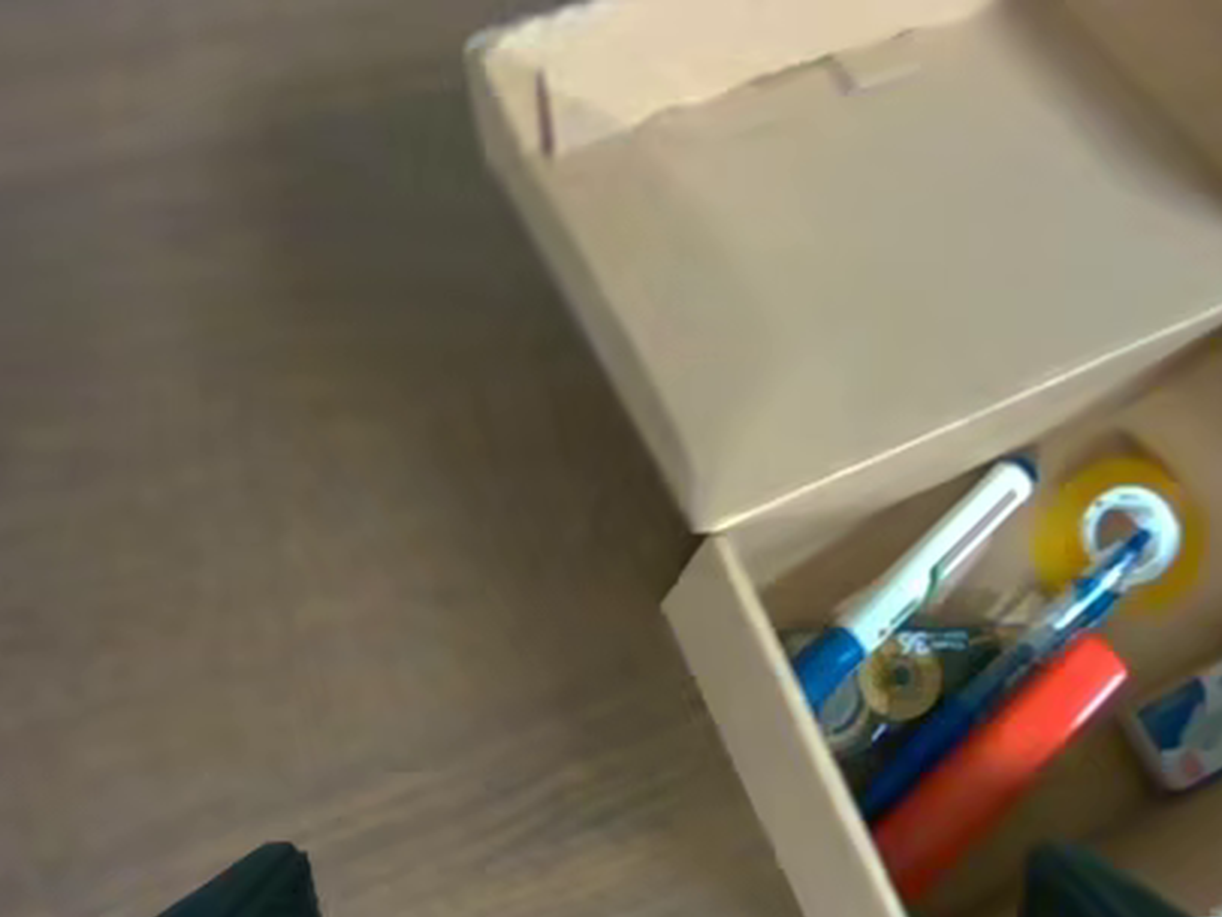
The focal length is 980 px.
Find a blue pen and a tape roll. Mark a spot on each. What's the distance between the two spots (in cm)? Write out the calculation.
Blue pen: at (1090, 598), depth ≈ 32.3 cm
Tape roll: at (1123, 496), depth ≈ 34.2 cm
Difference across the image ≈ 4.0 cm
Depth difference = 34.2 − 32.3 = 1.9 cm
Total distance = √(difference across the image² + depth difference²) = √(4.0² + 1.9²) = 4.4 cm
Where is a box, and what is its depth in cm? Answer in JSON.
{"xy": [930, 224], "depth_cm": 27.8}
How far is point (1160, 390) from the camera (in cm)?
33.9
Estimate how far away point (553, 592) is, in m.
0.329
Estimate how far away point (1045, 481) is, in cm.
35.4
